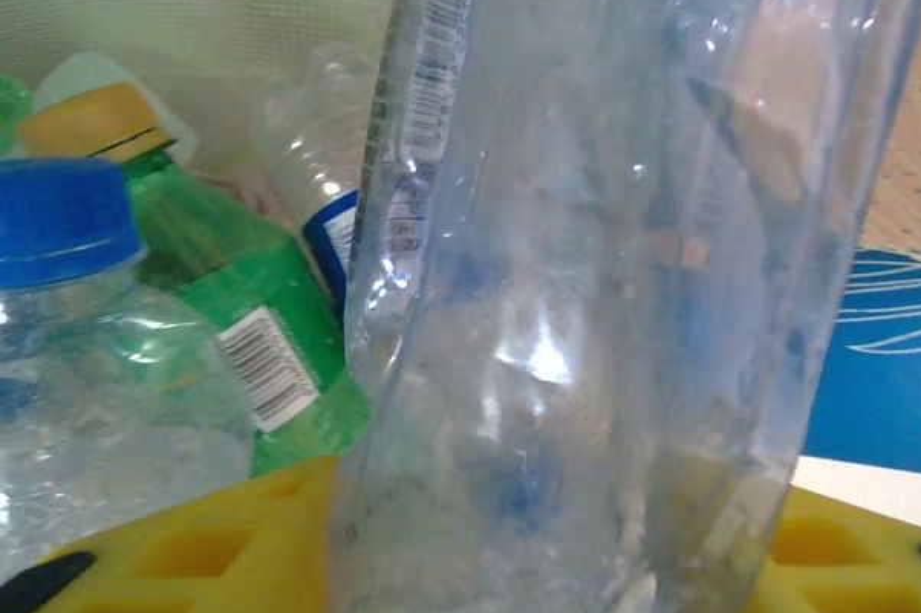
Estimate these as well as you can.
Input: If the camera faces along -z, as in OpenGL, which would have the smaller z coordinate, the barcode label located at <273, 370> or the blue cap located at <61, 220>?
Output: the barcode label
Input: If you stuck a marker halfway between the barcode label located at <273, 370> and the blue cap located at <61, 220>, which side of the marker would the blue cap located at <61, 220> be on, left or right?
Output: left
Input: Pulled directly away from the camera, would the blue cap located at <61, 220> lead the way ahead of the barcode label located at <273, 370>?
Output: no
Input: In a horizontally flipped copy of this photo, is the blue label located at <329, 223> to the left or right of the blue cap located at <61, 220>?
Output: left
